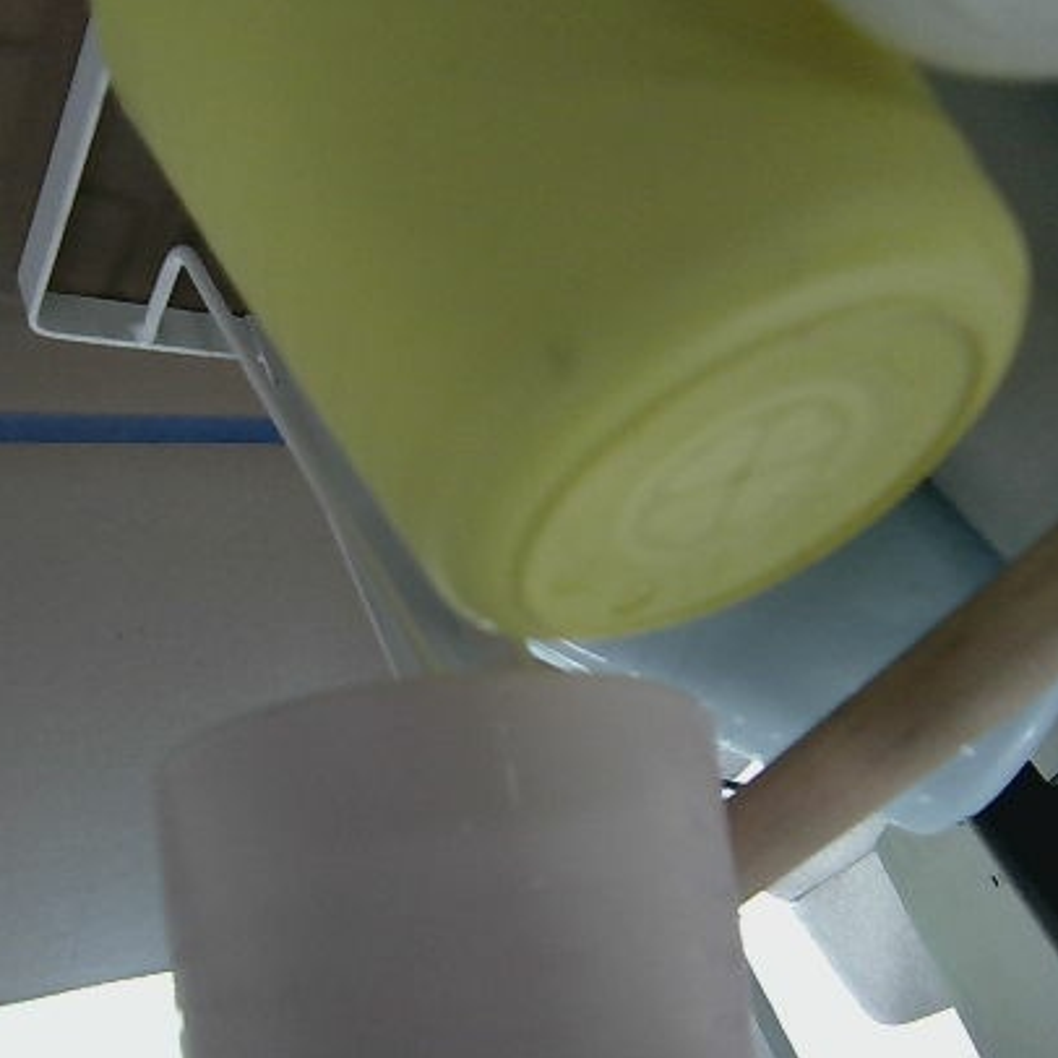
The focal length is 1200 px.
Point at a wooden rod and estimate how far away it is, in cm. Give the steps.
Location: (960, 715)
Opposite edges: (945, 619), (1024, 712)
Span in the image = √((1024 - 945)² + (712 - 619)²) = 122 px
Physical span ≈ 1.4 cm
Depth = focal length · physical span / span in the image = 1200 · 1.4 / 122 = 13.8 cm
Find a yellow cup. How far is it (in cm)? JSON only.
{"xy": [558, 298], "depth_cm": 8.8}
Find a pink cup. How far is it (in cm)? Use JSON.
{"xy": [452, 975], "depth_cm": 10.5}
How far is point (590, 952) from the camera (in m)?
0.108
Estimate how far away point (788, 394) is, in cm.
9.6
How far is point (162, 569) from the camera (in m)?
0.357
